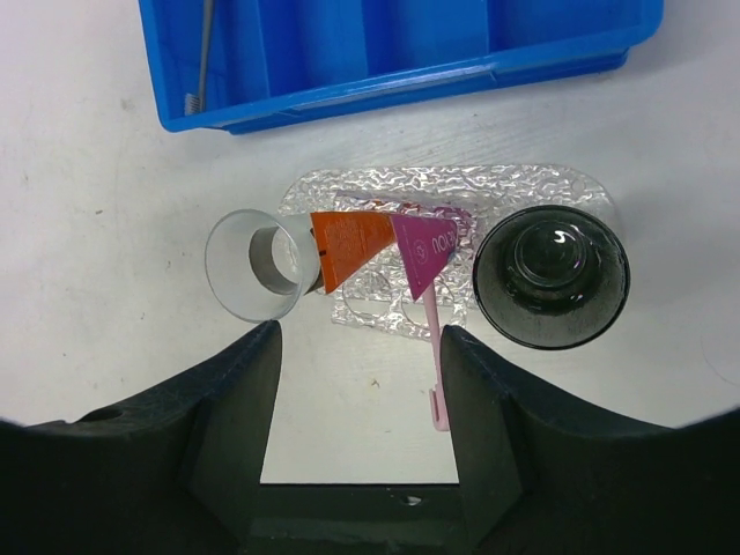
### find the forward offset of the dark cup from the fingertips along the gripper's axis
Use meters. Tell me briefly.
That'd be 0.132 m.

### what's the side-to-side gap from the fingers to the dark cup
Use meters. Tell me briefly.
I'd say 0.135 m to the right.

### State the distance between the gripper fingertips and the toothbrush @ (x=193, y=103). Use meters. Tell me briefly.
Close to 0.312 m.

### How far should the hand move laterally to line up with the blue bin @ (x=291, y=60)? Use meters. Tell me briefly.
It comes to 0.062 m to the left.

### Could you estimate how far the blue bin is from the camera? Use meters. Tell me briefly.
Roughly 0.387 m from the viewpoint.

